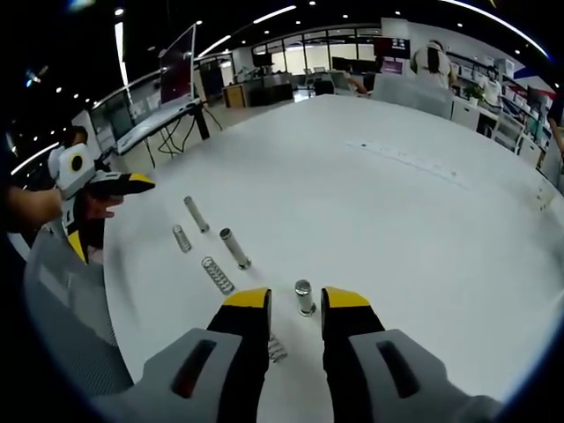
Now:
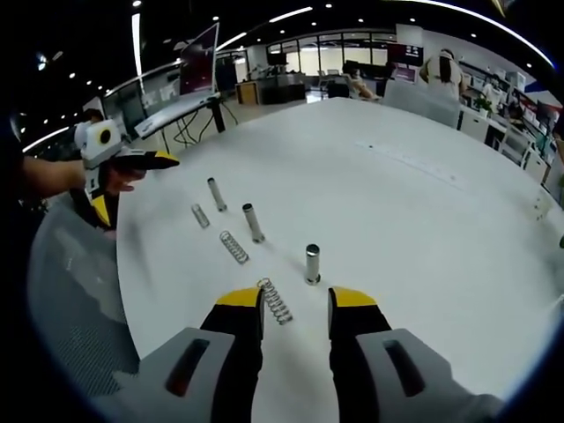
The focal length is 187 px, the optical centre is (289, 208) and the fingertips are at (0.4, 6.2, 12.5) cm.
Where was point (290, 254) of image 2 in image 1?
[280, 280]
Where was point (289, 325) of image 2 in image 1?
[285, 361]
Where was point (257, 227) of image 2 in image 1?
[240, 253]
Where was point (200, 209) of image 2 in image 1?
[181, 230]
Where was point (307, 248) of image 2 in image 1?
[297, 285]
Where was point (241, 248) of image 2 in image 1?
[225, 276]
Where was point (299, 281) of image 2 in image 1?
[292, 312]
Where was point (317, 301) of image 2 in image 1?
[314, 333]
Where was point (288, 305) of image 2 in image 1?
[282, 342]
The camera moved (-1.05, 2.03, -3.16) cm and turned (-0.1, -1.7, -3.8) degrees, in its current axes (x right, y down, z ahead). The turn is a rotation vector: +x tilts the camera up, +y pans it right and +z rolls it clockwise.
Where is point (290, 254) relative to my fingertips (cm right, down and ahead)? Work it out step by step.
Match in image 1: (280, 280)
Lens distortion: too large to triangulate
Estimated depth ≈ 21.4 cm
Right of the camera = (x − centre x) × depth / focal length = (290 − 289) × 21.4 / 187 = 0.1 cm
Down from the camera = (y − centre y) × depth / focal length = (254 − 208) × 21.4 / 187 = 5.3 cm
Offset = (right, down, depth) − fingertips = (0.1, 5.3, 21.4) − (0.4, 6.2, 12.5) = (-0.3, -0.9, 8.9) cm
Would closing now pinch that exact spot? no
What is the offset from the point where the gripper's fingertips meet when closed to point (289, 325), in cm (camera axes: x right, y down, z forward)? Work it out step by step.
Match in image 1: (285, 361)
Lens distortion: too large to triangulate
Estimated depth ≈ 15.1 cm
Right of the camera ≈ 0.0 cm
Down from the camera ≈ 11.0 cm
Offset = (right, down, depth) − fingertips = (0.0, 11.0, 15.1) − (0.4, 6.2, 12.5) = (-0.4, 4.8, 2.6) cm
Would closing now pinch that exact spot? no
